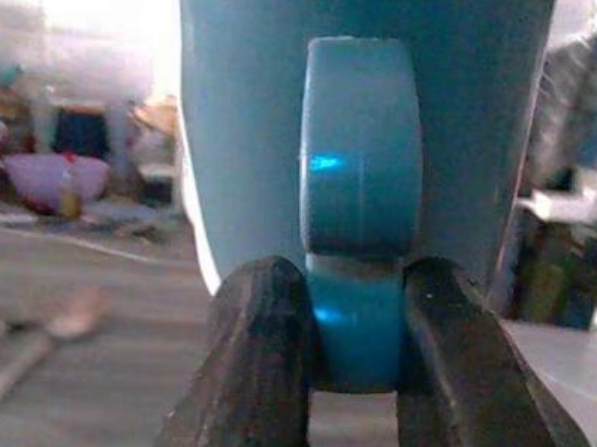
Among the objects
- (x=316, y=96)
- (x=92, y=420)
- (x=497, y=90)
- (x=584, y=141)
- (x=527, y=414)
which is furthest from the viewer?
(x=584, y=141)

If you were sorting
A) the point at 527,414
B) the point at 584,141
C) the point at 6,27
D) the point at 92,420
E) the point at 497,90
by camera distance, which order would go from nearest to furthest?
the point at 527,414, the point at 497,90, the point at 92,420, the point at 584,141, the point at 6,27

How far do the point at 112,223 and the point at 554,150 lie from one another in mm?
588

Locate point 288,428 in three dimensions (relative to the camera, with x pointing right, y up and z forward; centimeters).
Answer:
(-0.1, -2.1, 6.0)

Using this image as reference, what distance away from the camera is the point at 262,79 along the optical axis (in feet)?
0.322

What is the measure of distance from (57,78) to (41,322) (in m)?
0.621

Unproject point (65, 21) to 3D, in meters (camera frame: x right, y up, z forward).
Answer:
(-0.372, 0.321, 0.978)

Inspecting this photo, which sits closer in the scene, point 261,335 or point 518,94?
point 261,335

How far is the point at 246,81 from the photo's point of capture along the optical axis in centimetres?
10.0

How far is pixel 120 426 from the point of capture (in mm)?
373

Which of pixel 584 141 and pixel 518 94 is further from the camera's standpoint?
pixel 584 141

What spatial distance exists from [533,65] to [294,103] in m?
0.046

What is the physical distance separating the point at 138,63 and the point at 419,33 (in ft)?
3.154

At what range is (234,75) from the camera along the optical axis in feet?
0.334

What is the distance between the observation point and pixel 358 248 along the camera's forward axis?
8.0cm

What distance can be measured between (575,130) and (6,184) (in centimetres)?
74.7

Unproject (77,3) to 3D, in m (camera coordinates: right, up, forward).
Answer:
(-0.349, 0.346, 0.970)

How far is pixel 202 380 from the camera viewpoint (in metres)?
0.067

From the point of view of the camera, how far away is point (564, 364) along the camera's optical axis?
20.61 inches

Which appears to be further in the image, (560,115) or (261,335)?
(560,115)

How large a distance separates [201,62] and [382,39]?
3.5 cm

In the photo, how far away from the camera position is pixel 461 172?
10.7 cm

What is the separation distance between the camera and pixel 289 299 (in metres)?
0.081
